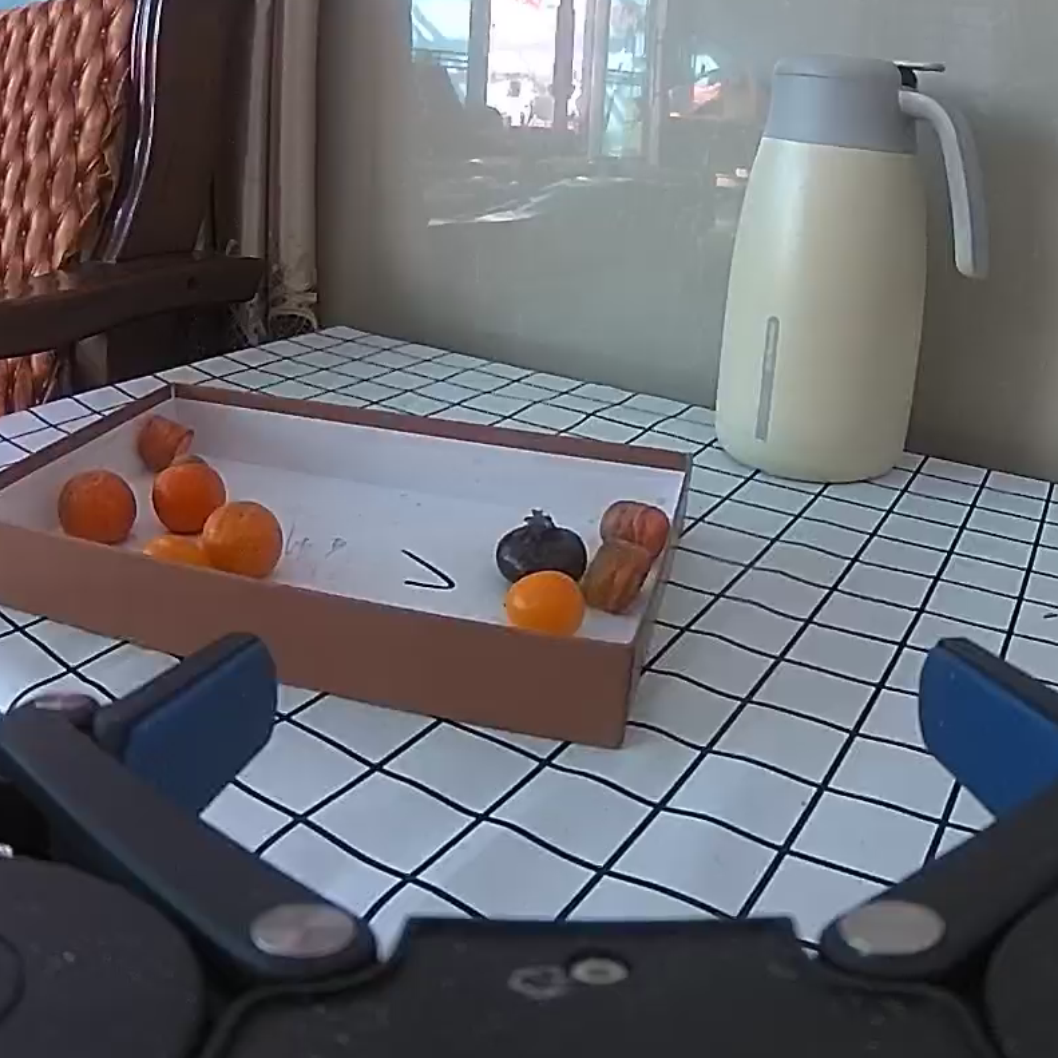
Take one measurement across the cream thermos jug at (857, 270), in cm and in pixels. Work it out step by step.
Real span ≈ 27.5 cm
Edge pixels: (830, 483), (884, 59)
Span in pixels = √((884 - 830)² + (483 - 59)²) = 427 px
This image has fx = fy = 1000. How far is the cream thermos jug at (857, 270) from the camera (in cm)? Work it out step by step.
Distance from the camera = focal length · real span / span in pixels = 1000 · 27.5 / 427 = 64.4 cm
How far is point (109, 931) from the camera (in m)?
0.052
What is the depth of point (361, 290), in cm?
98.8
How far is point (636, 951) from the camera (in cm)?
5.6
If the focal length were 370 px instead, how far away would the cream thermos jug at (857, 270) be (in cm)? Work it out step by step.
Distance from the camera = focal length · real span / span in pixels = 370 · 27.5 / 427 = 23.8 cm
